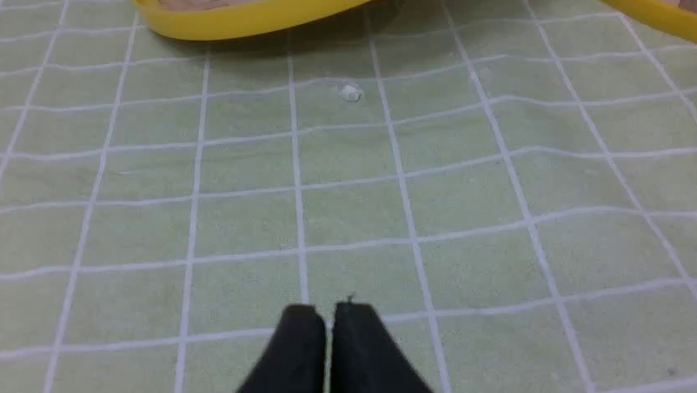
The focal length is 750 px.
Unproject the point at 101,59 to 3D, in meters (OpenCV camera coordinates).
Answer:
(-0.144, -0.080, 0.429)

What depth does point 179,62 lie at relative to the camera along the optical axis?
0.423 metres

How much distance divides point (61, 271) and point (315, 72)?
0.564 ft

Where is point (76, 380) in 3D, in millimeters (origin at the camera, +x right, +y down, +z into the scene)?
(-100, 68, 274)

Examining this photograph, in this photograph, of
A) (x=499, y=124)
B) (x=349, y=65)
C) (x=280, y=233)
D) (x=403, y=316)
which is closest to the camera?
(x=403, y=316)

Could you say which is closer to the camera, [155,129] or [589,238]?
[589,238]

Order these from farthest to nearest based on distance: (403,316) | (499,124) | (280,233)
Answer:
(499,124), (280,233), (403,316)

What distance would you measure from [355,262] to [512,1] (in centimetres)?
22.4

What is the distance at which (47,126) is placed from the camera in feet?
1.263

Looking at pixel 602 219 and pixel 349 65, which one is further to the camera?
pixel 349 65

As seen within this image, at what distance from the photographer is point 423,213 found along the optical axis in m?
0.327

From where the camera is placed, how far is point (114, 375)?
27.5 cm

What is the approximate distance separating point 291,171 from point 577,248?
0.130m

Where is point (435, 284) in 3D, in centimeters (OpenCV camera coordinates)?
(3.4, 3.5, 29.9)

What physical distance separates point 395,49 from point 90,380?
0.796 feet

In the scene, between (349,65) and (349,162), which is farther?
(349,65)

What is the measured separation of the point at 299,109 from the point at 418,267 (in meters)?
0.121

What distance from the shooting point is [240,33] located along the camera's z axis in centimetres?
37.3

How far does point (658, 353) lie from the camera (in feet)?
0.889

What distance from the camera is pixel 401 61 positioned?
0.411 metres

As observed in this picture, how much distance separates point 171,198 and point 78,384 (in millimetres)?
98

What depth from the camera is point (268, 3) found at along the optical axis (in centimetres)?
36.0

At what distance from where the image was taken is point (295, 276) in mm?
305
